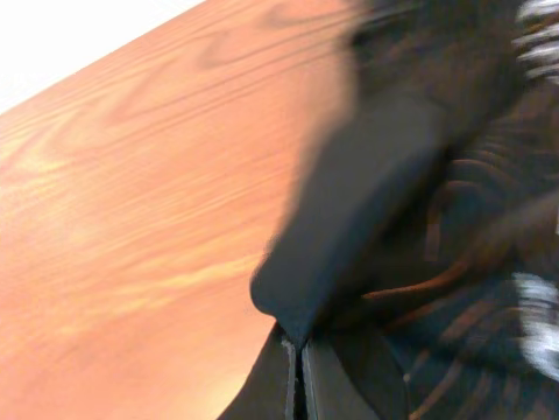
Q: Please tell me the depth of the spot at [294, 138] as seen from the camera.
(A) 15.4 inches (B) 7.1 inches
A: A
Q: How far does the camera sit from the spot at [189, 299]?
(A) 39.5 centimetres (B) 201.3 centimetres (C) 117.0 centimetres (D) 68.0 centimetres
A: A
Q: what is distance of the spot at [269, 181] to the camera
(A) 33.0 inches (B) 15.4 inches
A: B
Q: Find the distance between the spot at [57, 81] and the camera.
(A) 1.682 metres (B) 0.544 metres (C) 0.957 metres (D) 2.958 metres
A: B
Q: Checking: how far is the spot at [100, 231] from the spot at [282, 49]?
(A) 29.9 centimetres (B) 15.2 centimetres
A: A
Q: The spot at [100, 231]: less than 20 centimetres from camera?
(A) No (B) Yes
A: A
